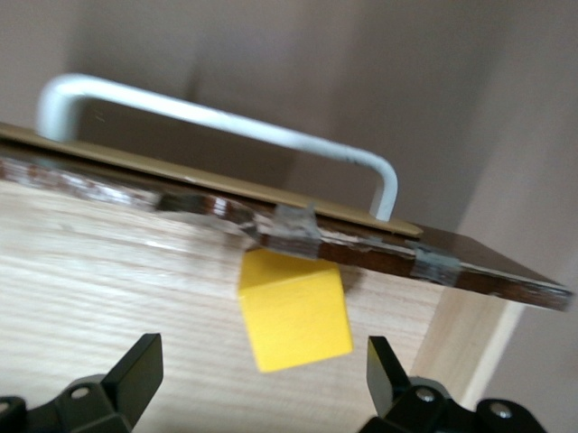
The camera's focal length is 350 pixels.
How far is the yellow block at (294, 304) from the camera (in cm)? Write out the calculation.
True span ~ 5.5 cm
Opposite edges: (242, 315), (344, 294)
Span in pixels = sqrt((344 - 242)**2 + (315 - 294)**2) = 104 px
Depth = focal length * true span / span in pixels = 350 * 5.5 / 104 = 18.5 cm
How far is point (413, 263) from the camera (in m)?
0.156
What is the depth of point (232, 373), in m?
0.250
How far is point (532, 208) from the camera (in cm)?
33.4
